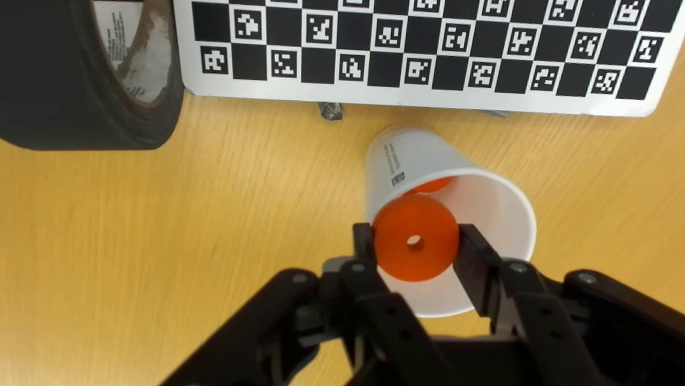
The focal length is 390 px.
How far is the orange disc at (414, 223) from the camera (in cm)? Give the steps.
Physical size ≈ 3.8 cm
Edge pixels: (412, 192), (420, 281)
Apparent size = sqrt((420 - 412)^2 + (281 - 192)^2) = 89 px
Depth = focal length * physical size / apparent size = 390 * 3.8 / 89 = 16.7 cm
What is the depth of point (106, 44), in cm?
21.1
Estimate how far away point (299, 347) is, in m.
0.12
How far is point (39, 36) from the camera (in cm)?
12.6
